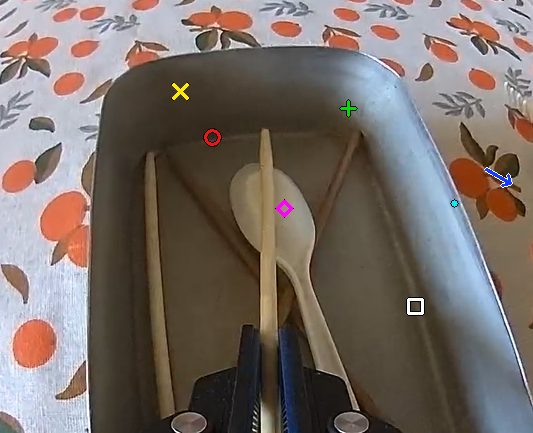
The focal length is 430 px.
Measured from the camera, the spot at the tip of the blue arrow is 21.5 centimetres away.
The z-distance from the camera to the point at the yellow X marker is 18.4 centimetres.
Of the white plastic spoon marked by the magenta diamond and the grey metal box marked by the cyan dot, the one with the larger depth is the white plastic spoon.
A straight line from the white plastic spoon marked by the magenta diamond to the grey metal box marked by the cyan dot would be 7.0 centimetres long.
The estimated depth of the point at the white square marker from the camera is 17.3 centimetres.
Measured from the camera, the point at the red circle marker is 21.2 centimetres away.
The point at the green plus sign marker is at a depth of 20.4 centimetres.
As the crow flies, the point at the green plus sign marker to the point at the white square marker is 9.8 centimetres.
